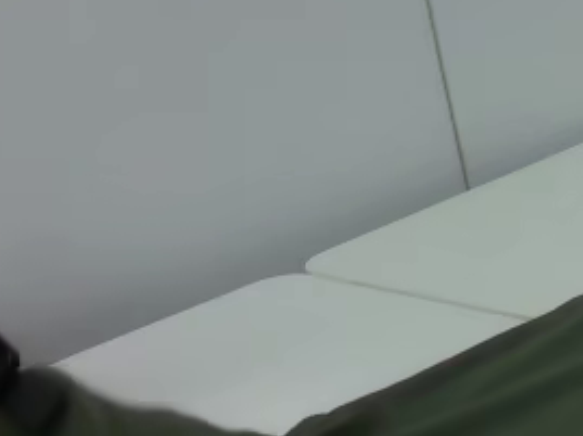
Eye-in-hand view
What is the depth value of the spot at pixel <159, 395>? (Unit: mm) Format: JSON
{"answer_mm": 728}

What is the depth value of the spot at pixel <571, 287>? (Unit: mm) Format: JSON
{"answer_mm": 729}

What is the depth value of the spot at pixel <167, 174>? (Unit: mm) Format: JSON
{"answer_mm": 928}

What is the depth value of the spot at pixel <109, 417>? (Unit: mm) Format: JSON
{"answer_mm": 674}

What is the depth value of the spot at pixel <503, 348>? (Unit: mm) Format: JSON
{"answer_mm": 657}

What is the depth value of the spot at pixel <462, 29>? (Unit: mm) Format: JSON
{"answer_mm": 1028}

